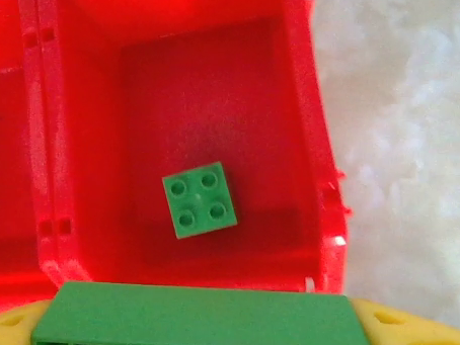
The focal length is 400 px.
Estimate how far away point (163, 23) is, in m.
0.235
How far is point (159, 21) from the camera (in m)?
0.233
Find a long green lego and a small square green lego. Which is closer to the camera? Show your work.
Long green lego: pixel (202, 323), depth: about 7.3 cm
Small square green lego: pixel (200, 200), depth: about 20.0 cm
Comparison: 7.3 < 20.0
Answer: long green lego
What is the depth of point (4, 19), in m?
0.209
